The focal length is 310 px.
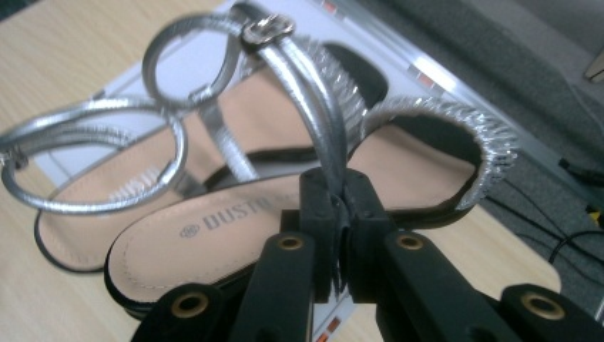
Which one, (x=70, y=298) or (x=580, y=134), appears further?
(x=580, y=134)

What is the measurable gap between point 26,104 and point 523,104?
4.897ft

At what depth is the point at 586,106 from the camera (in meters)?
1.233

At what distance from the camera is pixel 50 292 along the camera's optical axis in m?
0.345

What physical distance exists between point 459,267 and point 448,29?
1.225 m

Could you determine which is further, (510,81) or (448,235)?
(510,81)

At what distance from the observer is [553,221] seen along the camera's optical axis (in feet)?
3.606

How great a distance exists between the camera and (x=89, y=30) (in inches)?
17.56

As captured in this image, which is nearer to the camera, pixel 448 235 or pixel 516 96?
pixel 448 235

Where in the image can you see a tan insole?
(235, 228)

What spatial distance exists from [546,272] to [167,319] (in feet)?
1.612

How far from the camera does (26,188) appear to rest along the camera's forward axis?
374 millimetres

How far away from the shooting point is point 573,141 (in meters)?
1.182

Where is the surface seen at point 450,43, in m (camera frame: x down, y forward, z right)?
(-0.526, 1.273, 0.618)

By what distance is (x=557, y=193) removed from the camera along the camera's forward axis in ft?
3.713

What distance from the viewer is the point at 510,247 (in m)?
0.401

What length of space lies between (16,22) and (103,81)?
6.32 inches

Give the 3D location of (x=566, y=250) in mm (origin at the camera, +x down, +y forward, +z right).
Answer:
(279, 1080, 930)
